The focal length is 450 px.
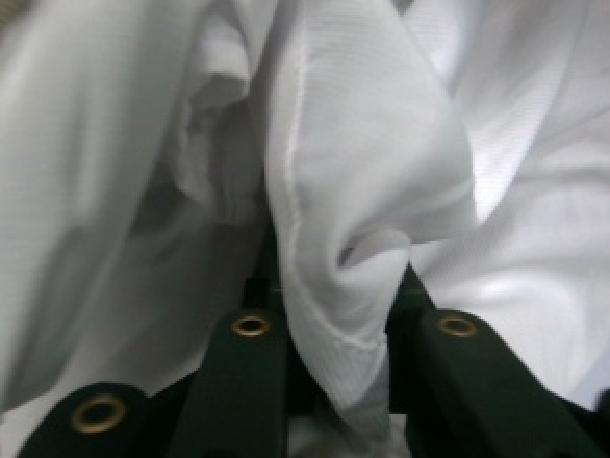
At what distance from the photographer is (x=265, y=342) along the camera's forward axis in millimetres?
69

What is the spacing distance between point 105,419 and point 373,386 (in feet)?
0.144

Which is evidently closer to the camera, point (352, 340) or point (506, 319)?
point (352, 340)

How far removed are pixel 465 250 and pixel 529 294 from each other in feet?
0.076

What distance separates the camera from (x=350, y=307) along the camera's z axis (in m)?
0.079

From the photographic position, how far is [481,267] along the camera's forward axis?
13.0cm

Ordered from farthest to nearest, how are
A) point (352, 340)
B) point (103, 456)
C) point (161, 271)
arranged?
point (161, 271), point (352, 340), point (103, 456)

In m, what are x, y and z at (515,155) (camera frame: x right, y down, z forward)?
(0.055, -0.019, 0.120)

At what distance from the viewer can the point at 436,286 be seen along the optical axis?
126 mm

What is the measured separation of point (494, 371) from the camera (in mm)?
63

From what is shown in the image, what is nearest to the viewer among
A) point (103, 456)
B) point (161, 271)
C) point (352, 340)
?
point (103, 456)

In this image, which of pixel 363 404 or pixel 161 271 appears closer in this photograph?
pixel 363 404

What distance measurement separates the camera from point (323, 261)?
0.257ft

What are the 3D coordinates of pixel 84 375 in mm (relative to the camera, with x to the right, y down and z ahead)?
(-55, 37, 109)

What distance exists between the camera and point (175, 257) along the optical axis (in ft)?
0.379

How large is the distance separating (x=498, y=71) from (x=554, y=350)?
8.1 cm

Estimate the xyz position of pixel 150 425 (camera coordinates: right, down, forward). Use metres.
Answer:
(-0.020, 0.026, 0.058)

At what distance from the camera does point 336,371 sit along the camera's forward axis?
3.03 inches

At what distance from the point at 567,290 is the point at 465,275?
0.115 feet

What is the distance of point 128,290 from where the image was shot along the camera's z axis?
11.3cm

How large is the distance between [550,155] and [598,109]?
1.9cm

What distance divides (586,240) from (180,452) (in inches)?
5.34
